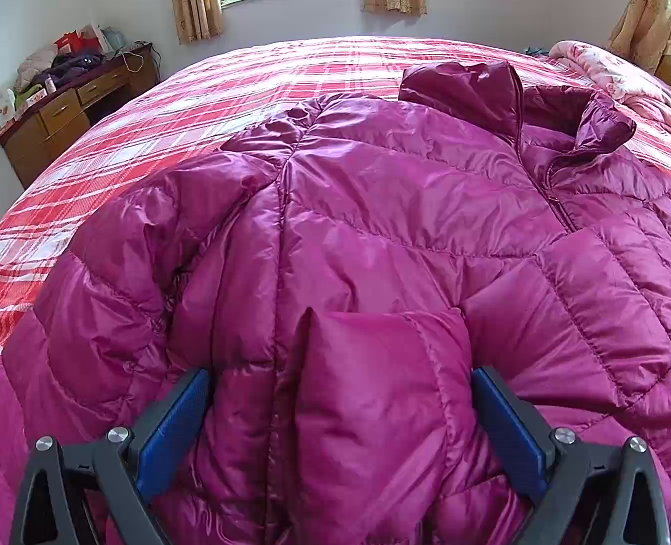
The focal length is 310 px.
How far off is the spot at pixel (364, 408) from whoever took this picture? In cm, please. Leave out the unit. 6.9
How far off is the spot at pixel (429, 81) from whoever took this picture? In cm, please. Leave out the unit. 21.5
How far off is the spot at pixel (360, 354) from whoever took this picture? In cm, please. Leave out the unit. 7.7
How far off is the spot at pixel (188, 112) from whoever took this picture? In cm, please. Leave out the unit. 37.7
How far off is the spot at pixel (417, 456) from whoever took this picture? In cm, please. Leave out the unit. 6.6
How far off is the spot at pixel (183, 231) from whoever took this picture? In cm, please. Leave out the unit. 11.0
